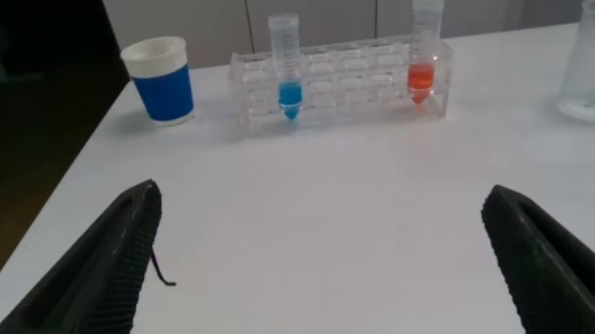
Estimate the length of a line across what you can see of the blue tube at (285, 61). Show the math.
Real size ≈ 11.1 cm
Endpoints: (283, 13), (289, 119)
Size in pixels = √((289 − 283)² + (119 − 13)²) = 106 px
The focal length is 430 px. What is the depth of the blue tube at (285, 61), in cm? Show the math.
Distance from the camera = focal length × real size / size in pixels = 430 × 11.1 / 106 = 45.0 cm
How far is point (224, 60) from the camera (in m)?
1.360
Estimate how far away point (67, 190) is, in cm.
45.0
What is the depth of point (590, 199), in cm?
35.0
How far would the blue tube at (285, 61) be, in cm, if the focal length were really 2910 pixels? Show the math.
Distance from the camera = focal length × real size / size in pixels = 2910 × 11.1 / 106 = 304.7 cm
